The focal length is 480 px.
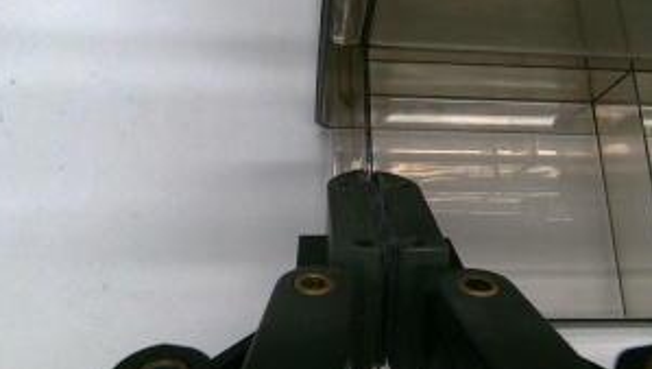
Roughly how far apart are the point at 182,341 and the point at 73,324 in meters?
0.03

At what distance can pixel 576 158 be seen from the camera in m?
0.14

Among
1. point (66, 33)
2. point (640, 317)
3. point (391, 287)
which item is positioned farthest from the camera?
point (66, 33)

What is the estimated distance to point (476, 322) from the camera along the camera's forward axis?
6.3 cm

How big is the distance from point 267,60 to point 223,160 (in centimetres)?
3.4

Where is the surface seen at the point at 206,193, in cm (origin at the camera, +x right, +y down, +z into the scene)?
(-3.3, 0.3, 13.1)

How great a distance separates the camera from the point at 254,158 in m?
0.14

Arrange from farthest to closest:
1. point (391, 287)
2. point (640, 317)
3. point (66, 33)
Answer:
point (66, 33)
point (640, 317)
point (391, 287)

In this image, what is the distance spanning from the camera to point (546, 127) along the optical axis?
0.459 feet

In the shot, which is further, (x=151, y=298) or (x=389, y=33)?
(x=151, y=298)

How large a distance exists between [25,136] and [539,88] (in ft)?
0.49

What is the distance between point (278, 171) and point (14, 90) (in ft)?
0.26

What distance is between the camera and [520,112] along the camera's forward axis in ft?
0.46

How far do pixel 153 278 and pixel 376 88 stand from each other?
0.08 m

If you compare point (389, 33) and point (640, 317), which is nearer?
point (389, 33)

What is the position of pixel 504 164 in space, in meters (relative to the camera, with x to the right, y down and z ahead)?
(0.052, -0.006, 0.136)

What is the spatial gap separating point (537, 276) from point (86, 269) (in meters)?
0.12

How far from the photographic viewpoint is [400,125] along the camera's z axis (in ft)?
0.45

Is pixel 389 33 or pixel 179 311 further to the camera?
pixel 179 311

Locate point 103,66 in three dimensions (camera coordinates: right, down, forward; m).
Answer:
(-0.065, -0.034, 0.141)

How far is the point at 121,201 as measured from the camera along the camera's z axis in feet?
0.42

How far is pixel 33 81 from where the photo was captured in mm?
139

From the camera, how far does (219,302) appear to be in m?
0.12
